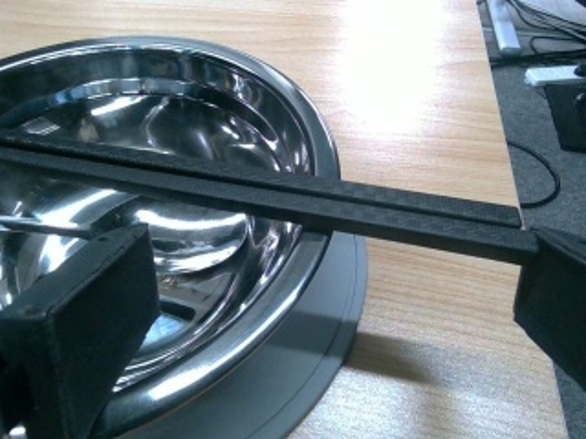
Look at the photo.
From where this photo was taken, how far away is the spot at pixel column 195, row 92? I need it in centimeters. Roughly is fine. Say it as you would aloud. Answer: Fifteen centimetres
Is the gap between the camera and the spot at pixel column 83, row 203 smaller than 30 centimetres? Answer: Yes
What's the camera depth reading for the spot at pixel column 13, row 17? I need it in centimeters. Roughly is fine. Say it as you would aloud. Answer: Twenty-six centimetres
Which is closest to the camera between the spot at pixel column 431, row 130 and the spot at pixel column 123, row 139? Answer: The spot at pixel column 123, row 139
